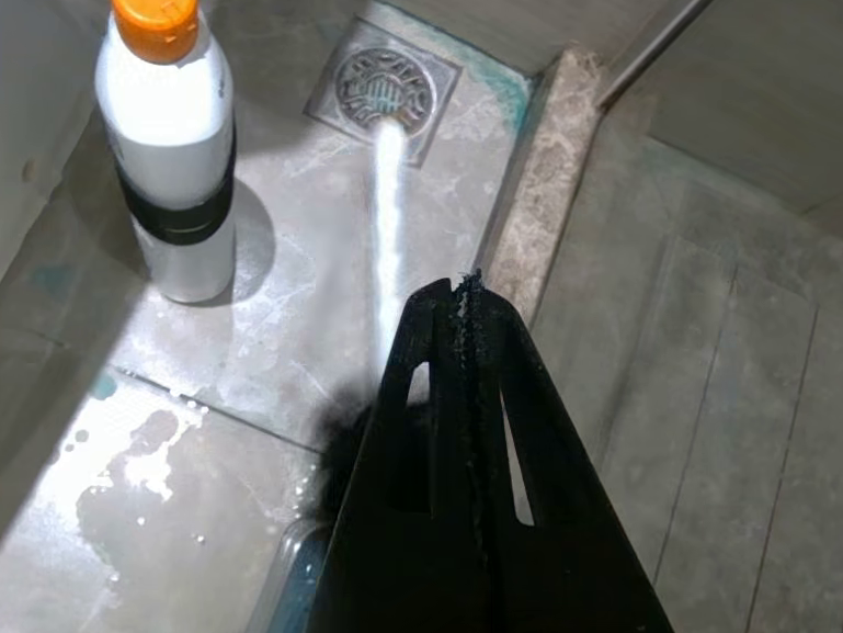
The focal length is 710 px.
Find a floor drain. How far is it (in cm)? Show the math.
Position in the image: (388, 79)
Opposite edges: (326, 63), (438, 116)
Apparent span = √((438 − 326)² + (116 − 63)²) = 124 px
True span ≈ 10.1 cm
Distance = focal length × true span / apparent span = 710 × 10.1 / 124 = 57.8 cm
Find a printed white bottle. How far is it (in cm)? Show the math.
Position in the image: (163, 82)
Opposite edges: (109, 143), (231, 109)
Apparent span = √((231 − 109)² + (143 − 109)²) = 127 px
True span ≈ 5.4 cm
Distance = focal length × true span / apparent span = 710 × 5.4 / 127 = 30.2 cm
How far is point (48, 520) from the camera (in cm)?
45.5
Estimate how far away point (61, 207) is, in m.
0.513
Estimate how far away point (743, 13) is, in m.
0.467
